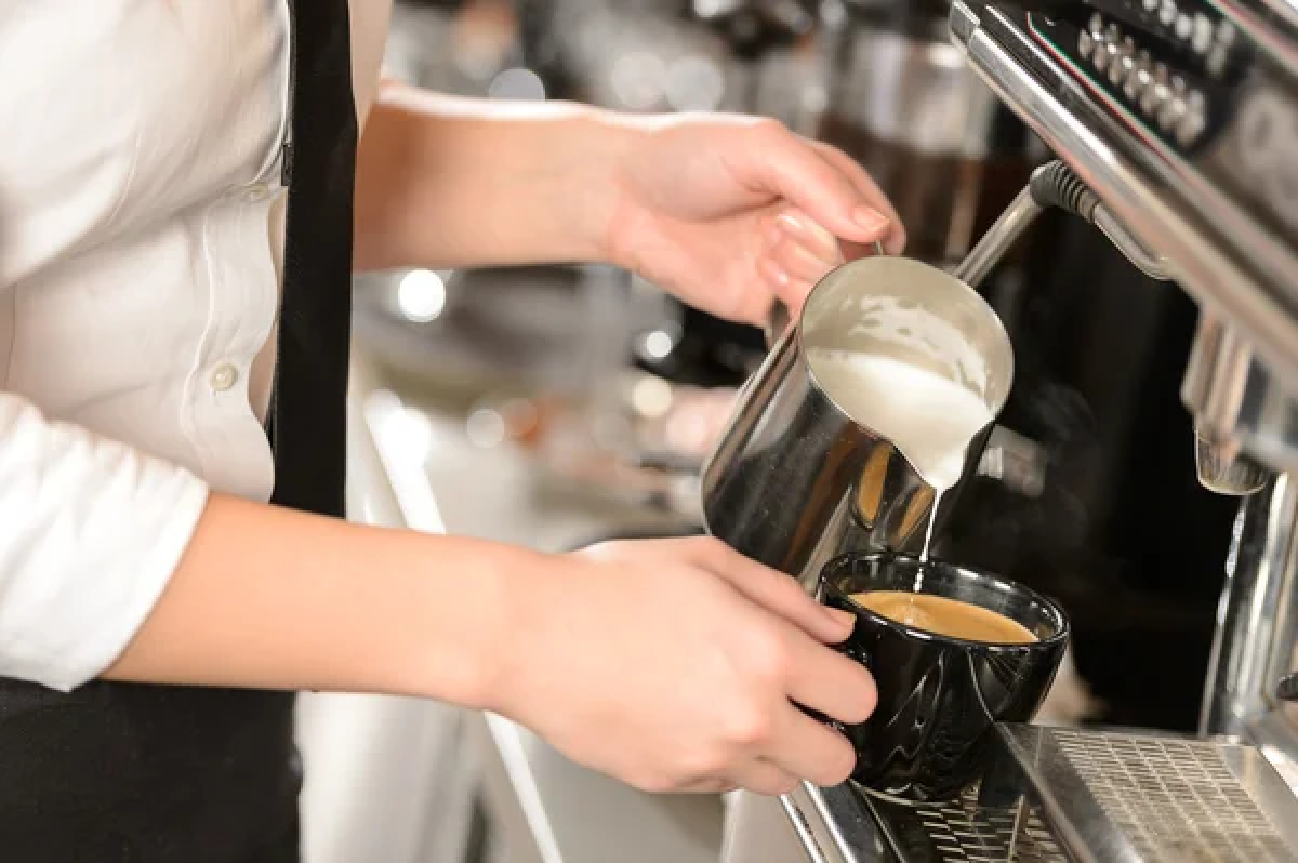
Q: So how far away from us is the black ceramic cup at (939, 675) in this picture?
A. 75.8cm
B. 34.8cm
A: A. 75.8cm
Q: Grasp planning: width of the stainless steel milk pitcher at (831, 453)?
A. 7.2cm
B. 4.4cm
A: A. 7.2cm
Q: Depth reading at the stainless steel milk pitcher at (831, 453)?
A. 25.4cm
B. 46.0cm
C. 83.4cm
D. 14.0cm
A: C. 83.4cm
